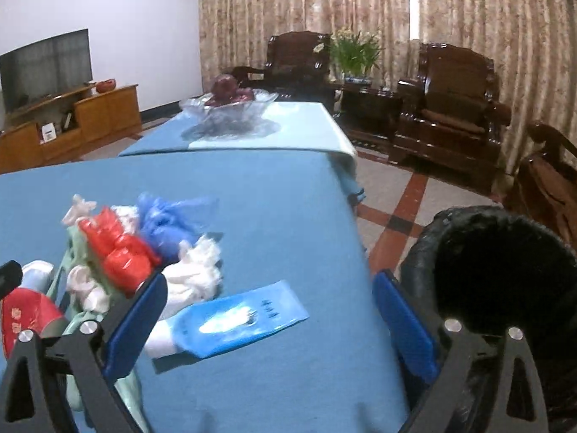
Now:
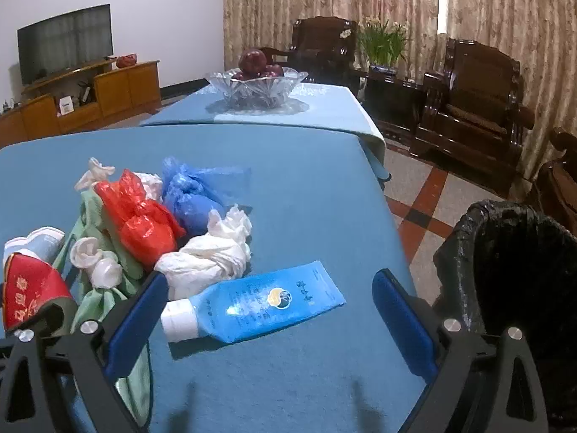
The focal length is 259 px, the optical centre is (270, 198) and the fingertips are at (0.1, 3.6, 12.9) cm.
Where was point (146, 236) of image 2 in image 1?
[125, 266]
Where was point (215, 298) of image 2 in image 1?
[189, 318]
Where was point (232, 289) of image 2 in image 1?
[204, 310]
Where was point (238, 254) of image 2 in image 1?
[207, 279]
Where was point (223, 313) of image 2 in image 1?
[196, 331]
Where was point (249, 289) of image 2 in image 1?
[219, 309]
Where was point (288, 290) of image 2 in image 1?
[255, 309]
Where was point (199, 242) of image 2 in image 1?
[172, 270]
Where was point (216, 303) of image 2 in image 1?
[190, 322]
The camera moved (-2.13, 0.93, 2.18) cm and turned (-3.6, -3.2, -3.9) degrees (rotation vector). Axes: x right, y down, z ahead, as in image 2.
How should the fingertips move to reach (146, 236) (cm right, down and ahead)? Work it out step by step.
Same point in image 1: (125, 266)
Lens distortion: too large to triangulate
Depth: about 17.7 cm
Right of the camera: about -9.3 cm
Down from the camera: about 2.8 cm
Offset = (right, down, depth) - fingertips = (-9.3, 2.8, 17.7) - (0.1, 3.6, 12.9) = (-9.4, -0.8, 4.8) cm
Between the fingers? no
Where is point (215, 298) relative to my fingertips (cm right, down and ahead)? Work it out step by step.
Same point in image 1: (189, 318)
Lens distortion: too large to triangulate
Depth: about 17.1 cm
Right of the camera: about -3.9 cm
Down from the camera: about 7.1 cm
Offset = (right, down, depth) - fingertips = (-3.9, 7.1, 17.1) - (0.1, 3.6, 12.9) = (-4.0, 3.5, 4.2) cm
Between the fingers? no
